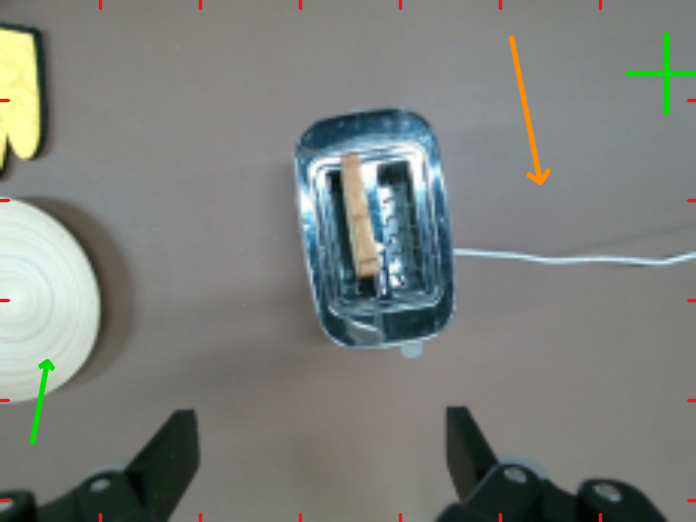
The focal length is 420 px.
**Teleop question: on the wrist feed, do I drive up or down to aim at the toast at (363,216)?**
up

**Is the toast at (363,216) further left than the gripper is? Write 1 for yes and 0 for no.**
0

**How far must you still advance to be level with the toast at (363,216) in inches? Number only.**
9.6

